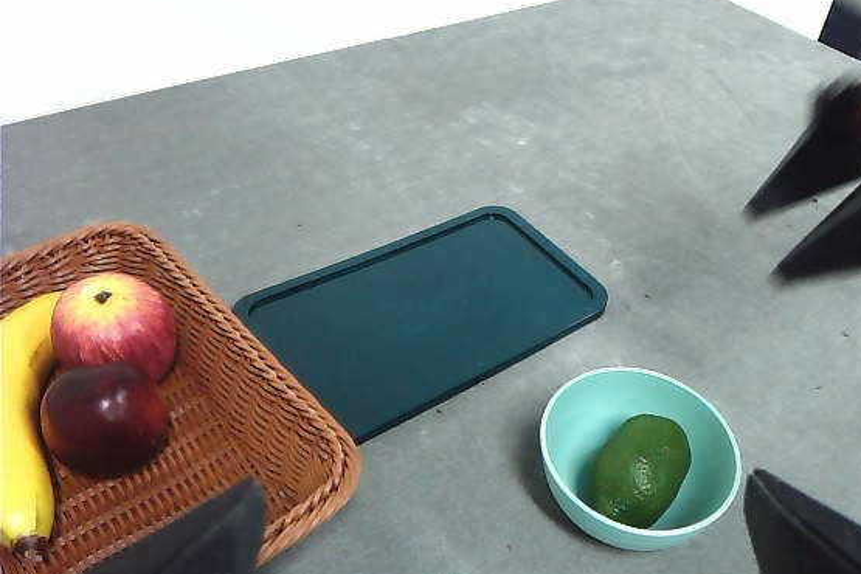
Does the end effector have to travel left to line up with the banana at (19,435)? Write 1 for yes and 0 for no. 1
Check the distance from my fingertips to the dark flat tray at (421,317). approx 428 millimetres
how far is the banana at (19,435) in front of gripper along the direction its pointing Roughly 238 millimetres ahead of the tips.
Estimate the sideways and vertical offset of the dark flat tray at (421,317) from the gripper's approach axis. It's 68 millimetres to the left and 114 millimetres down in the gripper's frame.
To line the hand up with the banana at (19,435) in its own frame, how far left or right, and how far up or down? The alignment correction needed for the banana at (19,435) in the gripper's frame is 270 millimetres to the left and 122 millimetres down.
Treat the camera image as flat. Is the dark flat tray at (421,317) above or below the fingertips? The dark flat tray at (421,317) appears above the fingertips in the camera image.
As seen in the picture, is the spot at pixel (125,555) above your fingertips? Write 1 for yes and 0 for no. 0.
